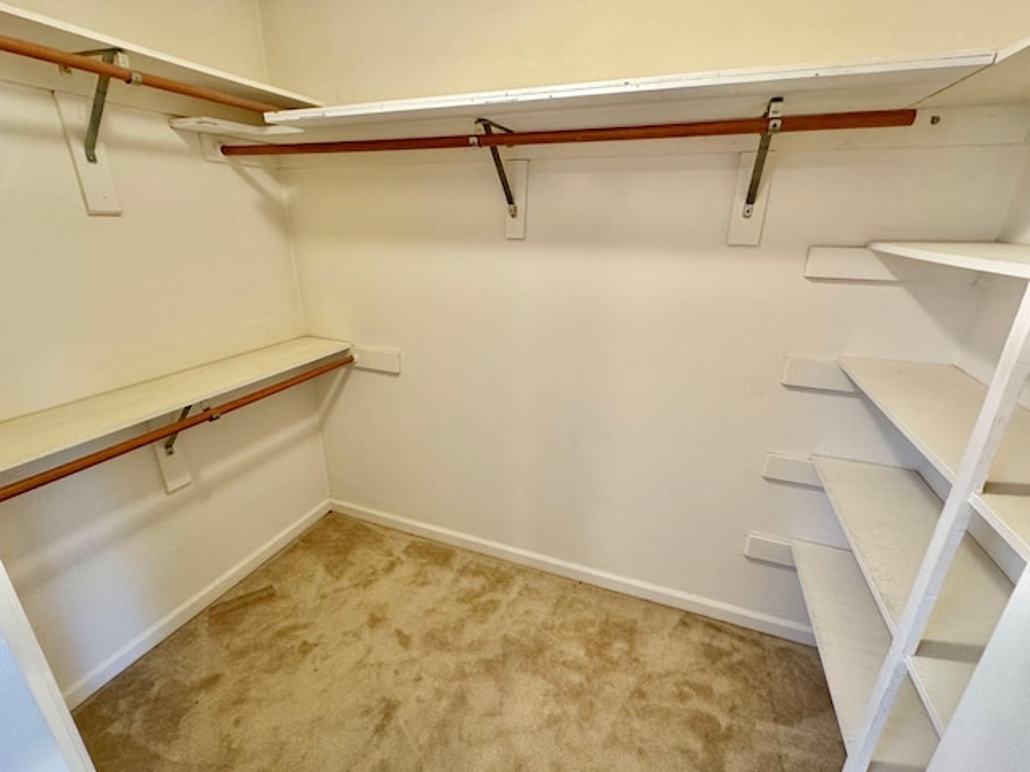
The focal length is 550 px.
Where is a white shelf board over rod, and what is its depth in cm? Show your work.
Position in the image: (678, 97)
Endpoints: (266, 116), (993, 58)
Size in pixels = √((993 - 266)² + (116 - 58)²) = 729 px
Actual size ≈ 195.7 cm
Depth = focal length · actual size / size in pixels = 550 · 195.7 / 729 = 147.6 cm
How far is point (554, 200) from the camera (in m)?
2.11
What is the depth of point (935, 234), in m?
1.72
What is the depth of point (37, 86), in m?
1.67
